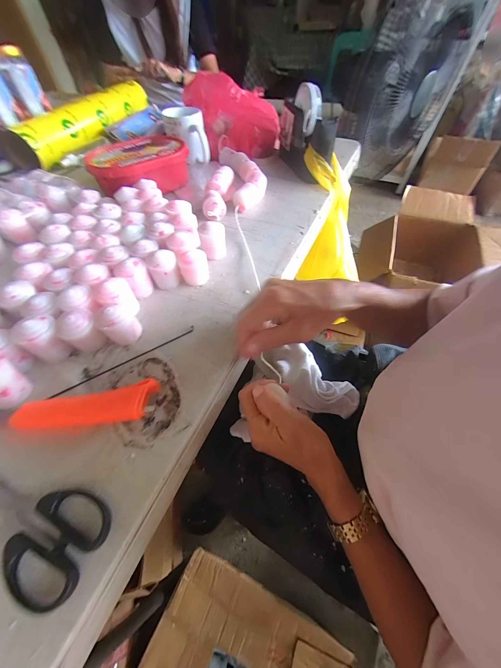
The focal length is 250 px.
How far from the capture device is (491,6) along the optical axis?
3.959 ft

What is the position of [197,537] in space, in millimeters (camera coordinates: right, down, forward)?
(-162, 621, 761)

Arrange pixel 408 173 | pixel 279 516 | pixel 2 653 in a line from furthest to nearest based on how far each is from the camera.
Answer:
pixel 408 173 > pixel 279 516 > pixel 2 653

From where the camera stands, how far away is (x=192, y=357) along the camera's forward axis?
285 mm

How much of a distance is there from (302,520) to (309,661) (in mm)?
498

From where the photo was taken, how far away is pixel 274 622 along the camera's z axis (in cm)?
57.6

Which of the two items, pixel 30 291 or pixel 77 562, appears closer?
pixel 77 562

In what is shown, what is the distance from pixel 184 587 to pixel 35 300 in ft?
2.372

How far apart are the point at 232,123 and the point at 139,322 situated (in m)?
0.518

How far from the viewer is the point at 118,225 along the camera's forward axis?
0.371 metres

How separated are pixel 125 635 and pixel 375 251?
1307 millimetres

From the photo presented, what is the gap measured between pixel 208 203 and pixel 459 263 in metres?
1.195

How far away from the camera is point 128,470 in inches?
8.65

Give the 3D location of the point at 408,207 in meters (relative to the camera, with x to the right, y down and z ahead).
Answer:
(0.601, -0.481, 0.945)

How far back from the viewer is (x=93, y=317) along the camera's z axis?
27.7 cm

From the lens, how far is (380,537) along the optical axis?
8.83 inches

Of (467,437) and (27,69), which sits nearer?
(467,437)

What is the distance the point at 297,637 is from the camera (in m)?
0.556

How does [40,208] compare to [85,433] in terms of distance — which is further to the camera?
[40,208]

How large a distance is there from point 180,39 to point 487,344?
2.210 m

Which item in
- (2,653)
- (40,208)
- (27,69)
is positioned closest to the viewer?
(2,653)

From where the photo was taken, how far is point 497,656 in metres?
0.117

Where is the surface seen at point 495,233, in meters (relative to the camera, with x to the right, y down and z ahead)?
(0.826, -0.341, 0.842)
